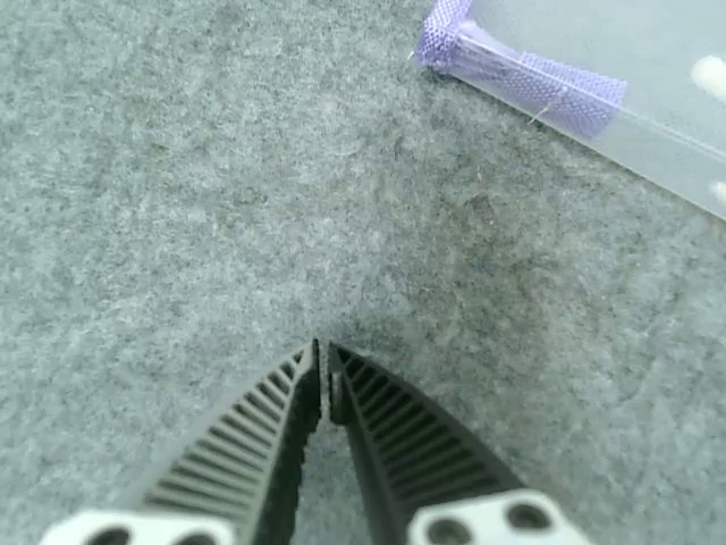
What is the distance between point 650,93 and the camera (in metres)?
0.195

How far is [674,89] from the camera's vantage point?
0.197 m

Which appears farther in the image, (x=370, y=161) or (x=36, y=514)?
(x=370, y=161)

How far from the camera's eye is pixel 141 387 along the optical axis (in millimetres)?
142

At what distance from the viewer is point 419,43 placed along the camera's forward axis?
0.593 ft

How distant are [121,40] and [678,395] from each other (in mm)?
213

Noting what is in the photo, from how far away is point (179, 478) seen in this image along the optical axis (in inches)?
3.27

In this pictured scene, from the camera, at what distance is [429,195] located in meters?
0.170

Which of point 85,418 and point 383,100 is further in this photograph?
point 383,100

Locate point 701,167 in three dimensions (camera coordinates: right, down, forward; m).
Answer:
(0.126, -0.039, 0.191)

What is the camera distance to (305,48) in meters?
0.175

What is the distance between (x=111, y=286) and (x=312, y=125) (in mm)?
79

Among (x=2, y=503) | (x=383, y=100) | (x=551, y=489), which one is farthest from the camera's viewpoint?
(x=383, y=100)

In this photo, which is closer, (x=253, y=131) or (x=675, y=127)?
(x=253, y=131)

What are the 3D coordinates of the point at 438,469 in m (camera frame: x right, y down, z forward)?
(0.013, 0.033, 0.085)

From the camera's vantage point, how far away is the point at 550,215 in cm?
17.6

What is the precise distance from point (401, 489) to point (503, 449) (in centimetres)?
8.5

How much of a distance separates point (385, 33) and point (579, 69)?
2.91 inches

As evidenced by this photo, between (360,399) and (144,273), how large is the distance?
0.259ft

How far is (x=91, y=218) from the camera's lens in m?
0.150

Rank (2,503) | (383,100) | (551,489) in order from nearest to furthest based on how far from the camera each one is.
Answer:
(2,503) < (551,489) < (383,100)

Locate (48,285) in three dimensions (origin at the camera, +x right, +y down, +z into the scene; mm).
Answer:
(-88, 3, 144)

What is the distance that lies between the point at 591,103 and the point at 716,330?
91 millimetres
